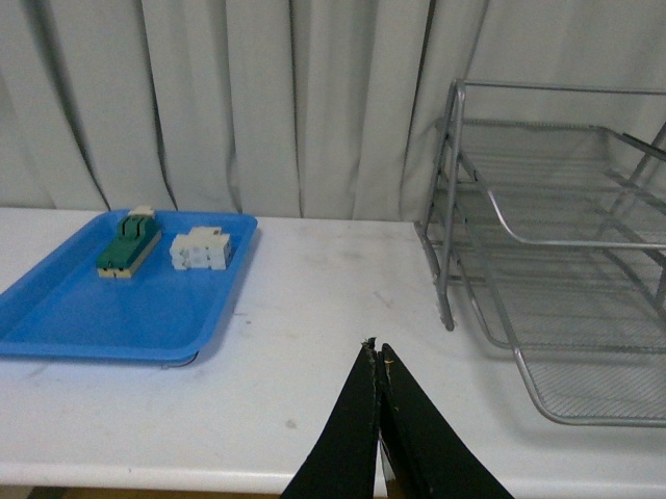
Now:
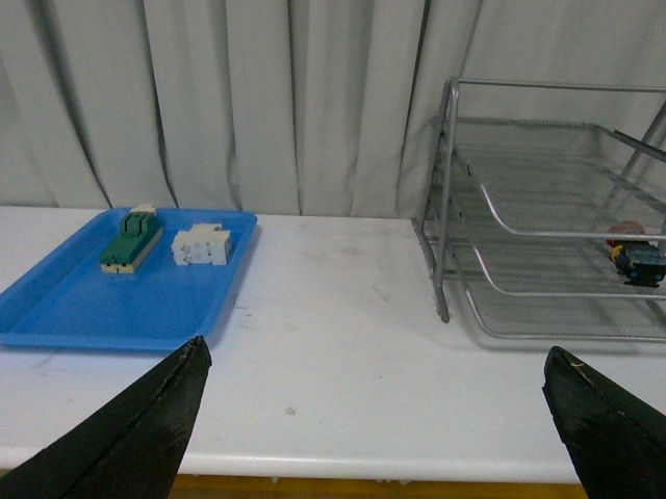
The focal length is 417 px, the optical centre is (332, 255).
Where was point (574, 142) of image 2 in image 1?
[582, 146]
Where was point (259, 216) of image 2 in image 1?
[259, 219]
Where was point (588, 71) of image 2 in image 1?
[597, 72]
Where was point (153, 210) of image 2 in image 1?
[151, 213]
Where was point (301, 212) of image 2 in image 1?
[302, 215]
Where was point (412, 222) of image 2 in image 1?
[415, 226]
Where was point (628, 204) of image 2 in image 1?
[636, 209]
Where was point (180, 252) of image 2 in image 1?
[178, 256]
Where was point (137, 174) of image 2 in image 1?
[136, 176]
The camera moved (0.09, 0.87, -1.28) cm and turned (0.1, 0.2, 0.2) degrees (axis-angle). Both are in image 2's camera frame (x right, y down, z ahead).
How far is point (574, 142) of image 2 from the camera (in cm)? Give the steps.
Match in image 1: (582, 146)
Lens distortion: small
Corrected for the turn = (582, 146) rotated by (-0.1, -0.2, -0.2) degrees = (580, 146)
Shift in x = 580 − 574 = 6 px, too small to triangulate
Estimated depth ≈ 66.6 cm
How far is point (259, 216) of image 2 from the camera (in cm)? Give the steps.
Match in image 1: (259, 219)
Lens distortion: small
Corrected for the turn = (259, 219) rotated by (-0.1, -0.2, -0.2) degrees = (257, 220)
Shift in y = 220 − 216 = 4 px, too small to triangulate
Estimated depth ≈ 75.7 cm
